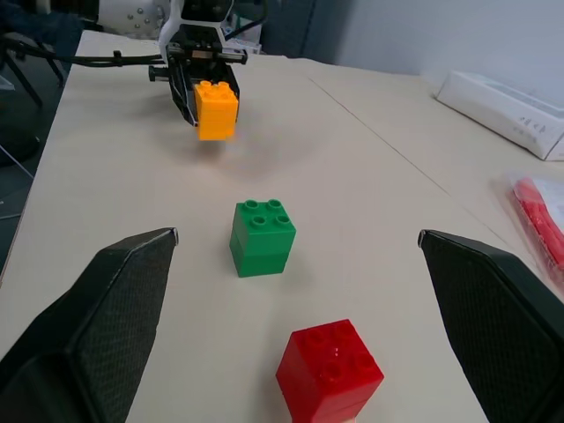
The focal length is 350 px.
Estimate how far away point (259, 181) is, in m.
0.321
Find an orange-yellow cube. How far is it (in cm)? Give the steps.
Pixel: (216, 100)
Endpoints: (216, 85), (218, 139)
Size in the image = sqrt((218 - 216)^2 + (139 - 85)^2) = 54 px
Real size ≈ 4.5 cm
Depth = focal length * real size / size in the image = 350 * 4.5 / 54 = 29.2 cm
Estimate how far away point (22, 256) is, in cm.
20.0
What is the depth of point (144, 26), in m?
0.378
